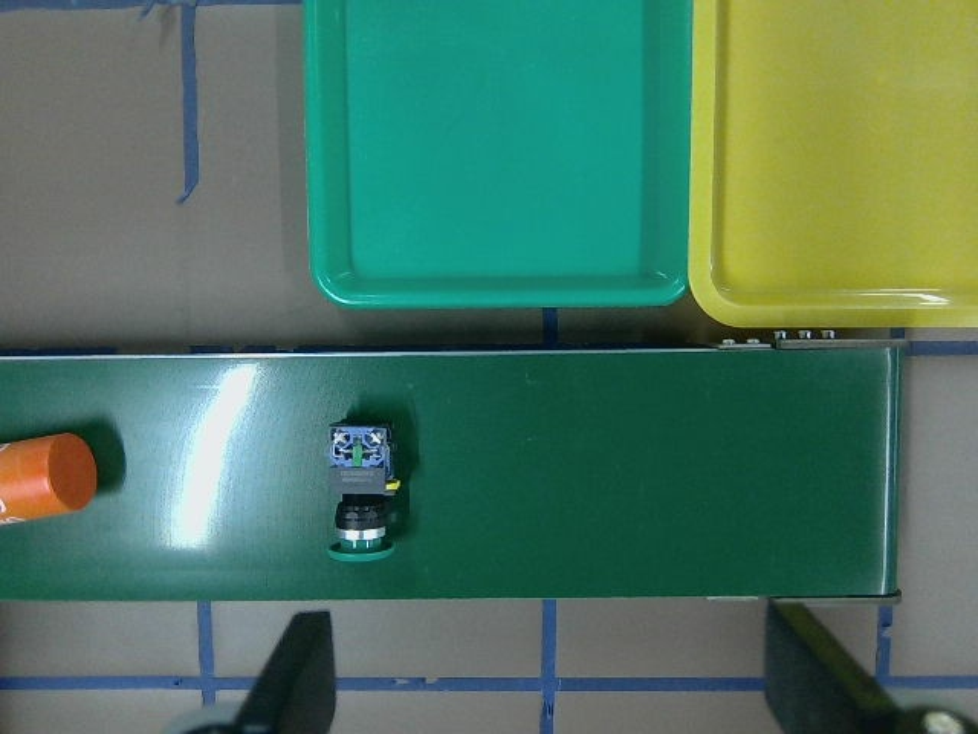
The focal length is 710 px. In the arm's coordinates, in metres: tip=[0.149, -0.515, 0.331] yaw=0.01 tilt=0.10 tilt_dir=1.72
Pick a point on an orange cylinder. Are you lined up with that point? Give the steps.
Orange cylinder: at (49, 477)
Where the gripper would land: (520, 458)
Gap right in the picture ≈ -0.268 m
Gap up in the picture ≈ 0.000 m
Picture right, in the arm's axes = (cos(yaw), sin(yaw)) = (cos(0.01), sin(0.01)) = (1.000, 0.010)
Picture up, in the arm's axes = (-sin(yaw), cos(yaw)) = (-0.010, 1.000)
Move = gap right · picture right + gap up · picture up = -0.268 · (1.000, 0.010) + 0.000 · (-0.010, 1.000) = (-0.268, -0.003) m
Goal = tip + move = (0.149, -0.515) + (-0.268, -0.003) = (-0.119, -0.518) m
Length of the move = √((-0.268)² + (-0.003)²) = 0.268 m
Lined up (within 0.02 m)? 0.268 ≥ 0.02, so no
